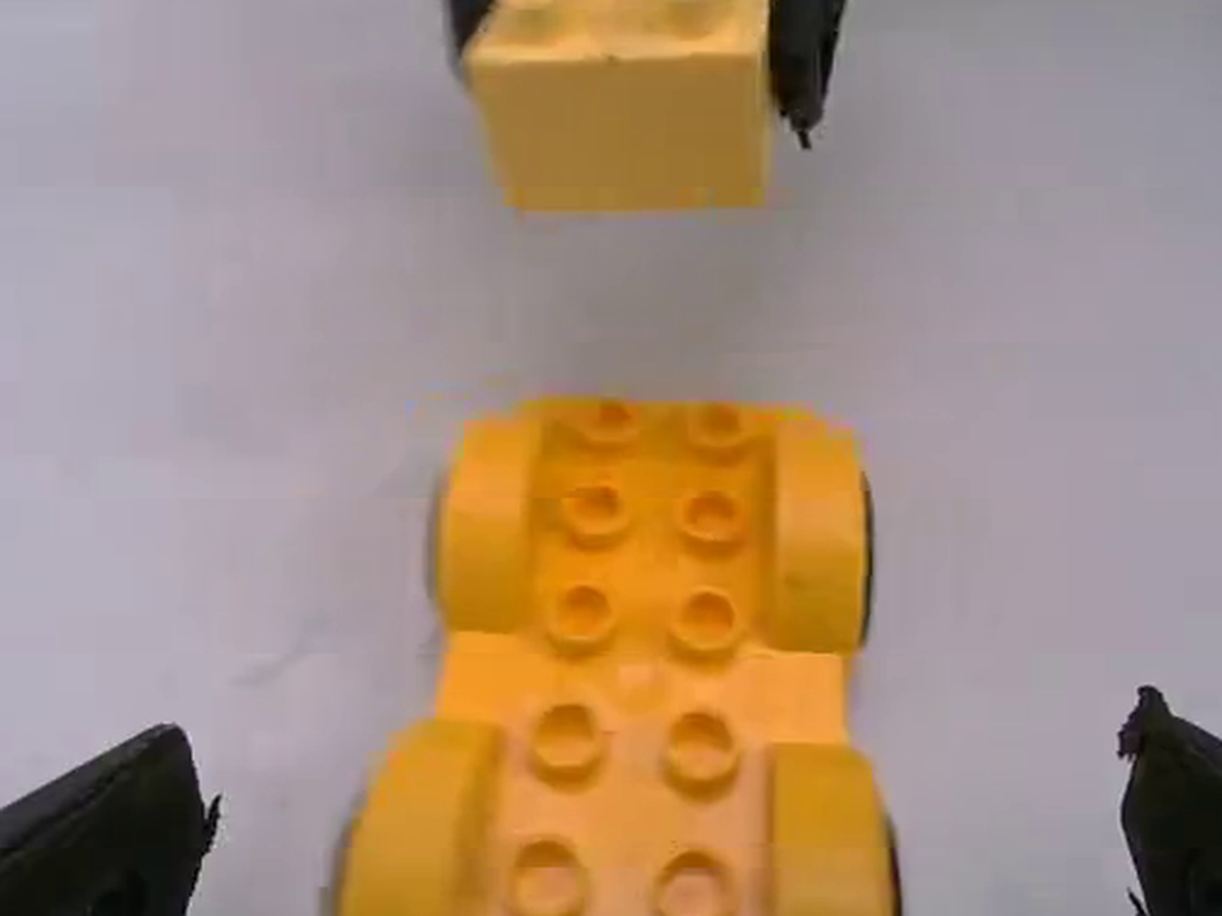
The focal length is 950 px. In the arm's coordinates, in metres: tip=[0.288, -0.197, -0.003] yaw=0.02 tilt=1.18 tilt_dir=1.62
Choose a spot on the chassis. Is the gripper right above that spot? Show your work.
Chassis: pixel (642, 688)
Where the gripper would land: (675, 823)
Gap right in the image ≈ -0.005 m
Gap up in the image ≈ 0.016 m
Image right, in the arm's axes = (cos(yaw), sin(yaw)) = (cos(0.02), sin(0.02)) = (1.000, 0.020)
Image up, in the arm's axes = (-sin(yaw), cos(yaw)) = (-0.020, 1.000)
Move = gap right * image right + gap up * image up = -0.005 * (1.000, 0.020) + 0.016 * (-0.020, 1.000) = (-0.005, 0.016) m
Goal = tip + move = (0.288, -0.197) + (-0.005, 0.016) = (0.283, -0.181) m
Length of the move = sqrt((-0.005)^2 + 0.016^2) = 0.017 m
Lined up (within 0.02 m)? 0.017 < 0.02, so yes
